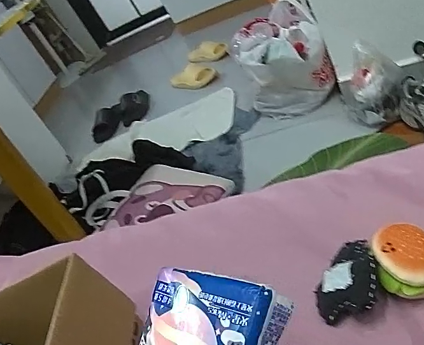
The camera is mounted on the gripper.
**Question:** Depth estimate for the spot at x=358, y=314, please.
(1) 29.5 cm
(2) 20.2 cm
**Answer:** (1)

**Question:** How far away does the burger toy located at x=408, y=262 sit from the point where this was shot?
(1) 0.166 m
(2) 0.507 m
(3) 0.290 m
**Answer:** (3)

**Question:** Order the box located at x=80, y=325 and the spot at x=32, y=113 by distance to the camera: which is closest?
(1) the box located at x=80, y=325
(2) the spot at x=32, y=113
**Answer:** (1)

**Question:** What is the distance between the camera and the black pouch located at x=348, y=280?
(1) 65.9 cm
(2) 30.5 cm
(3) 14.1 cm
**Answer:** (2)

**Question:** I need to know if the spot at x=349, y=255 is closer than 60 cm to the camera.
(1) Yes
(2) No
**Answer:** (1)

